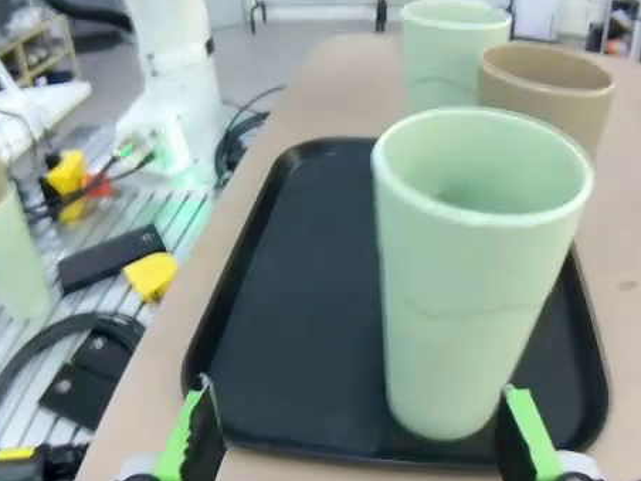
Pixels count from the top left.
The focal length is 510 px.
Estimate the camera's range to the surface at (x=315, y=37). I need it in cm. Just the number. 360.3
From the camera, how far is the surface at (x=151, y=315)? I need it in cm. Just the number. 56.1
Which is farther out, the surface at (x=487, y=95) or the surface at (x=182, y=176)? surface at (x=182, y=176)
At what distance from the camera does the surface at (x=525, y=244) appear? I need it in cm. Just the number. 16.7
